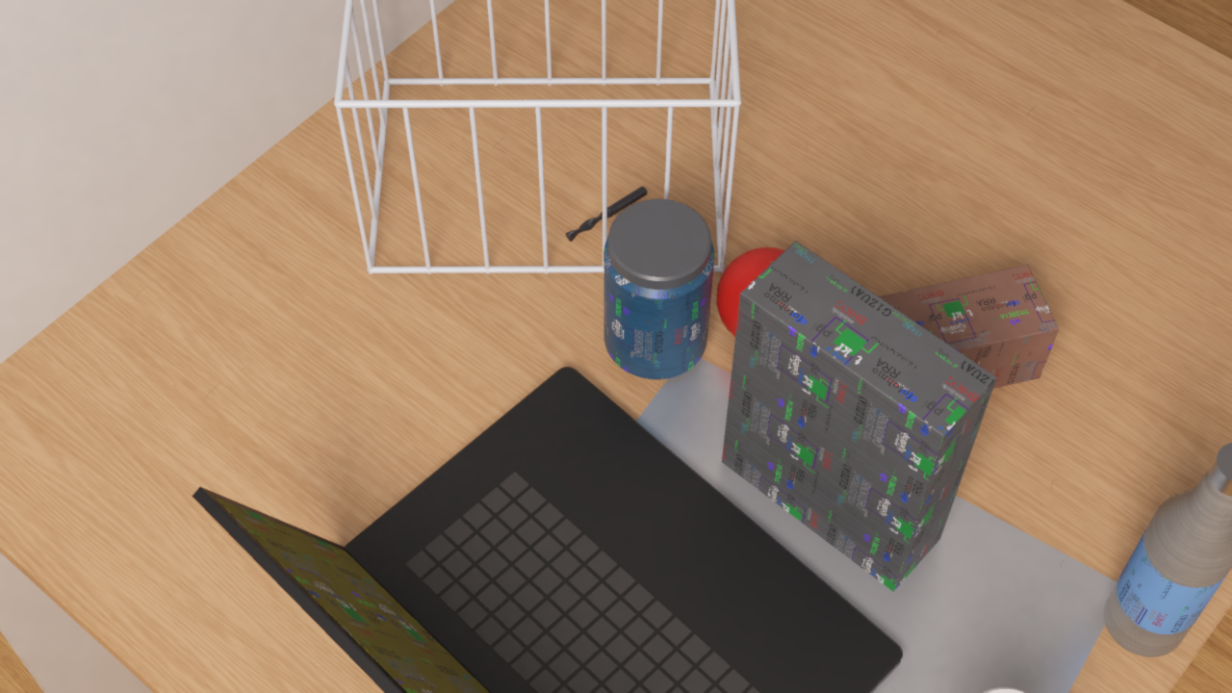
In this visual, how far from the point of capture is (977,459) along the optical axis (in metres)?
1.341

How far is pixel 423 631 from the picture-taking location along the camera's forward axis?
1.220 meters

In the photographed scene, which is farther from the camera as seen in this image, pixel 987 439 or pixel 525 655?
pixel 987 439

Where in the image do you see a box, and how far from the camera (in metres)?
[850,413], 1.148 metres

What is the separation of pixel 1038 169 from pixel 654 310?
0.421m

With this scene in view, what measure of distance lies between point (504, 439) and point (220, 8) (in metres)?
0.408

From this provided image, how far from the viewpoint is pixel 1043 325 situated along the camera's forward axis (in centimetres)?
132.5

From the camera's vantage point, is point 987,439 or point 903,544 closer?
point 903,544

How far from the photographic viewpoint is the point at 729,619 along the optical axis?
125.0cm

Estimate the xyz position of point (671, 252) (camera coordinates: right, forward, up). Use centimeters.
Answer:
(4.1, 127.7, 7.0)

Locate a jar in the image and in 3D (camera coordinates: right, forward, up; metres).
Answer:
(657, 288), at (0.031, 1.272, 0.043)

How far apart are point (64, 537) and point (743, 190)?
62.7cm

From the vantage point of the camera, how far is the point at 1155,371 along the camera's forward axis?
1.388 m

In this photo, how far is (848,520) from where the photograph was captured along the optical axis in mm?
1250

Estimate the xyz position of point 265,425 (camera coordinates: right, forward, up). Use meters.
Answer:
(-0.277, 1.356, -0.063)

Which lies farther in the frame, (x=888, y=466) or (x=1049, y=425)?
(x=1049, y=425)

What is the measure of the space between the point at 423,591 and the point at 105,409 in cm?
31.2

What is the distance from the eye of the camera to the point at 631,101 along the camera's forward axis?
1.263 metres

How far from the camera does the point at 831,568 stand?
1286 millimetres
